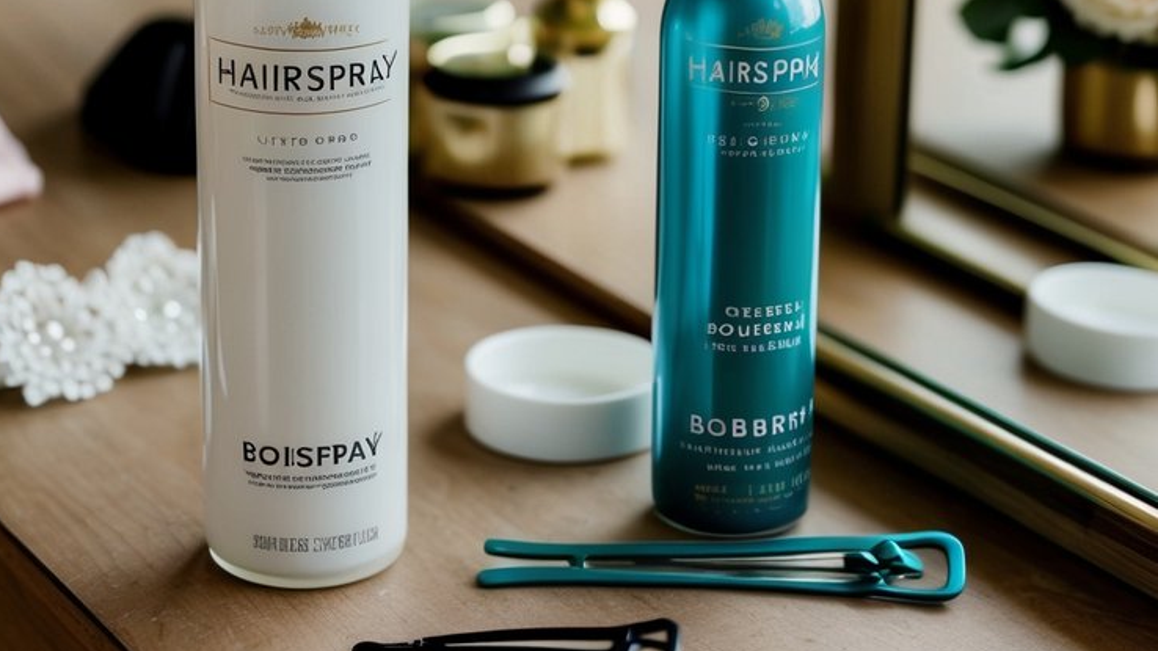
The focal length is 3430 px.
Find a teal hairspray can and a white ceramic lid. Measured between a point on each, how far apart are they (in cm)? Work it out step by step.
Teal hairspray can: at (739, 185), depth ≈ 88.0 cm
White ceramic lid: at (562, 392), depth ≈ 97.7 cm
Offset in the image plane ≈ 8.0 cm
Depth offset = 97.7 - 88.0 = 9.7 cm
Total distance = √(offset in the image plane² + depth offset²) = √(8.0² + 9.7²) = 12.6 cm
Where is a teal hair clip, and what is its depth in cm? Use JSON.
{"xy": [742, 565], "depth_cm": 89.7}
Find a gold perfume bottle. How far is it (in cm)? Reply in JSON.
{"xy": [589, 38], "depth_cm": 114.1}
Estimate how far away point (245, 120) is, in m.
0.847
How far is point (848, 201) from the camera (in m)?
1.095
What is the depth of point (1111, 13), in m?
1.115
